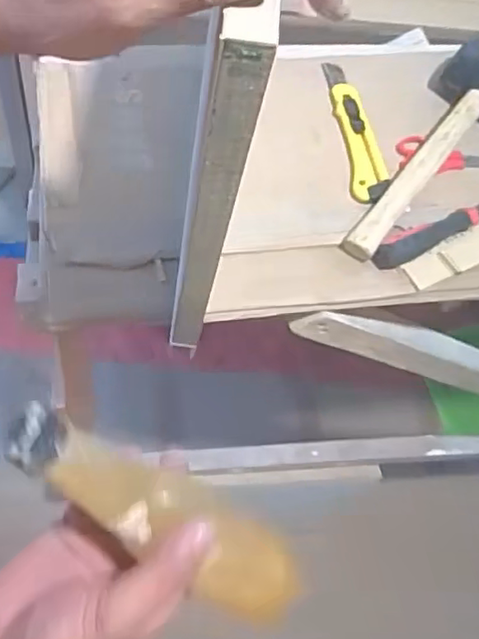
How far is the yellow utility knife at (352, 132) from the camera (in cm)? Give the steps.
Edges: (338, 65), (369, 204)
True size across the view: about 14.6 cm
Size in the image = sqrt((369 - 338)^2 + (204 - 65)^2) = 142 px
Focal length: about 610 px
Distance = focal length * true size / size in the image = 610 * 14.6 / 142 = 62.7 cm
